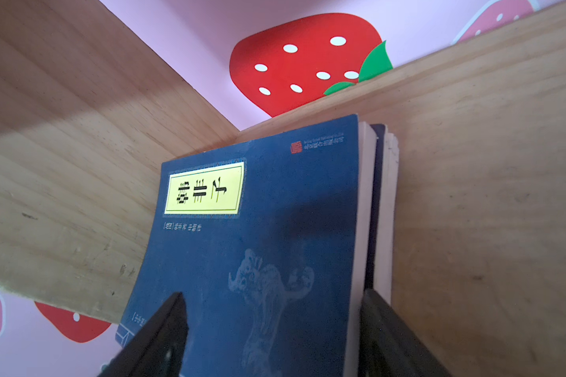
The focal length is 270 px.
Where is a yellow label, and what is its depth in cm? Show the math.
Position in the image: (202, 192)
Endpoints: (204, 168), (204, 214)
Apparent size = 214 - 168 = 46 px
Physical size ≈ 3.1 cm
Depth = focal length × physical size / apparent size = 270 × 3.1 / 46 = 18.2 cm
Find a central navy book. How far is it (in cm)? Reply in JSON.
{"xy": [258, 243], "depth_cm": 13.4}
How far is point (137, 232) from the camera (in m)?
0.218
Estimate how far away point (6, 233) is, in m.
0.165
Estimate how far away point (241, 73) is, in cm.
32.7
